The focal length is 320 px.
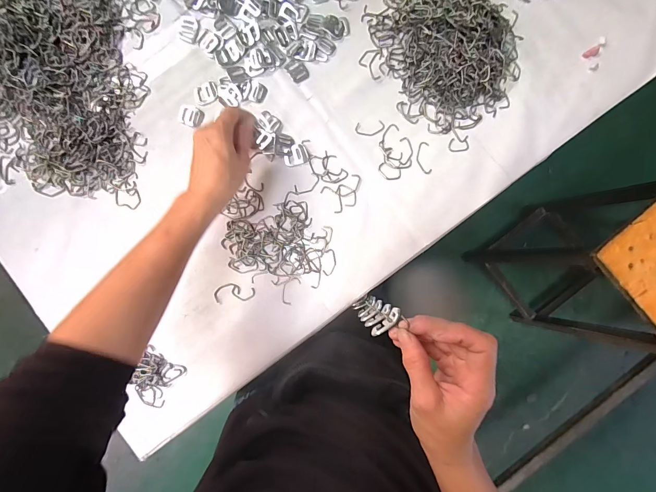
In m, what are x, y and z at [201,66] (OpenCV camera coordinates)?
(-0.179, -0.255, 0.459)

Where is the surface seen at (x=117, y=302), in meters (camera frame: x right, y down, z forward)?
(-0.180, 0.048, 0.276)

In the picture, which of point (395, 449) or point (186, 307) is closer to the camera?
point (395, 449)

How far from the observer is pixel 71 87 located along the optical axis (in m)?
0.452

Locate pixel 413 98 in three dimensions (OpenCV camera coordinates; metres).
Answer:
(0.120, -0.207, 0.453)

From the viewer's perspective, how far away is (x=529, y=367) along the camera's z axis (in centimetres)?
119.8

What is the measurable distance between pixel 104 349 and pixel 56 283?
273 mm

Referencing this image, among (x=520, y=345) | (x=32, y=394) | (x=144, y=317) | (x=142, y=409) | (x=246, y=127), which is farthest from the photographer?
(x=520, y=345)

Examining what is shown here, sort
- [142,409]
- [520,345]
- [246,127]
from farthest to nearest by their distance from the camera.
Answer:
1. [520,345]
2. [142,409]
3. [246,127]

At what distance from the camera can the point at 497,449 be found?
1.172m

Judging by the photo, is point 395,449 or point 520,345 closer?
point 395,449

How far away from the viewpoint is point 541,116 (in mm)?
448

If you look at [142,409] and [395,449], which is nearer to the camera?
[395,449]

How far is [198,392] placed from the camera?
0.443 meters

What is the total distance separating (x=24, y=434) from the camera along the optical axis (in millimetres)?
207

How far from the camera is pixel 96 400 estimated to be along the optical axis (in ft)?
0.845

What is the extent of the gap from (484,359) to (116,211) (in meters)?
0.482

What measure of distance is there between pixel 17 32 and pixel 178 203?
37.5 cm

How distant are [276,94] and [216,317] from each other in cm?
32.5

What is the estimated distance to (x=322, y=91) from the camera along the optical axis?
1.499 feet

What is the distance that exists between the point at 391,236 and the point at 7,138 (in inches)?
22.04

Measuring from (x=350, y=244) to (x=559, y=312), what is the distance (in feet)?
3.510

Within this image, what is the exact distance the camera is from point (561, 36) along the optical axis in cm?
45.7
